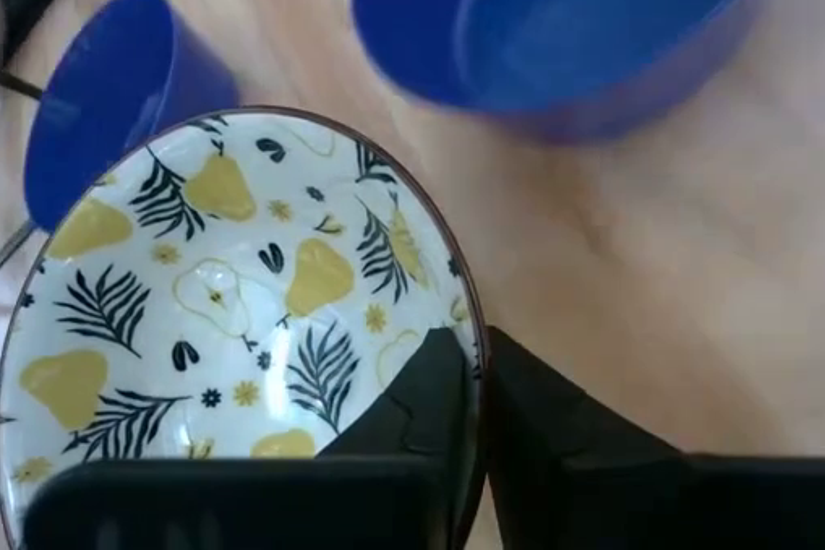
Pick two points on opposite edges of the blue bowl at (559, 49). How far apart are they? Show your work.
Actual size ≈ 9.8 cm
Edge pixels: (368, 53), (731, 53)
Size in the image = 731 - 368 = 363 px
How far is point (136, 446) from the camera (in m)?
0.138
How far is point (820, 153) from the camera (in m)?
0.127
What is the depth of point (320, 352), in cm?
14.1
